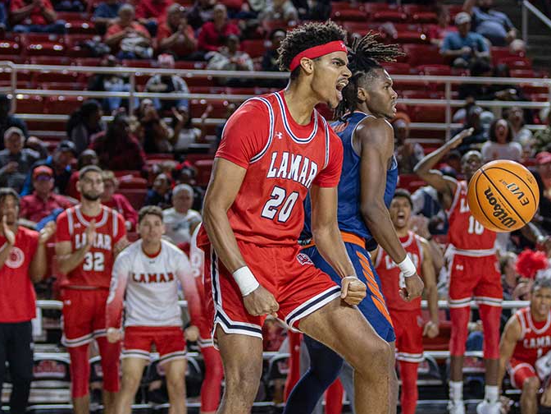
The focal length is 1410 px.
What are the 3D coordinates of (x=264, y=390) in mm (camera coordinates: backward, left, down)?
(-11571, 91, 1502)

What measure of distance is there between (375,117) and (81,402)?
489 cm

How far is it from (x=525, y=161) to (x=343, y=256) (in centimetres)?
1007

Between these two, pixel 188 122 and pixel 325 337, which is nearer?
pixel 325 337

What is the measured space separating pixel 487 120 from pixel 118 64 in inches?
176

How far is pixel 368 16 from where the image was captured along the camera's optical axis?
2009 cm

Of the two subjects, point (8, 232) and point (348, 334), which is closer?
point (348, 334)

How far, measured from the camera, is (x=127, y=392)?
10.5 metres

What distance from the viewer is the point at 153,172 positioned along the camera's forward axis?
1450cm

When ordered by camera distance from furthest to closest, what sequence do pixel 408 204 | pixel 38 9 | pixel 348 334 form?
1. pixel 38 9
2. pixel 408 204
3. pixel 348 334

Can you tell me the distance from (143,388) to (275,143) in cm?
637

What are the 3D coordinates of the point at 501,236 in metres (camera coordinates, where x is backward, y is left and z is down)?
(-13.82, -2.22, 0.28)

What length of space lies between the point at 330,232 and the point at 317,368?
93 cm

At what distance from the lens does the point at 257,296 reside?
5.28m

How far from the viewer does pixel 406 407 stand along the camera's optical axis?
10692mm

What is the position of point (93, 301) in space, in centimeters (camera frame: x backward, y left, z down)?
(-1097, 140, 73)

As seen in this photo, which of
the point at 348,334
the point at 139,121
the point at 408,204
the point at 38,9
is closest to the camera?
the point at 348,334

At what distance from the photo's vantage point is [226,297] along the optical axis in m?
5.45

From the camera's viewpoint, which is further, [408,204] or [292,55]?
[408,204]

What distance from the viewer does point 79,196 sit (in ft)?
43.9

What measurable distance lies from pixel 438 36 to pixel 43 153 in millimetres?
7639

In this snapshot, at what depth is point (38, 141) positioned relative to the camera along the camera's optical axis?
46.6ft

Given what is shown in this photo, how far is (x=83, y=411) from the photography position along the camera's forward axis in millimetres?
10833
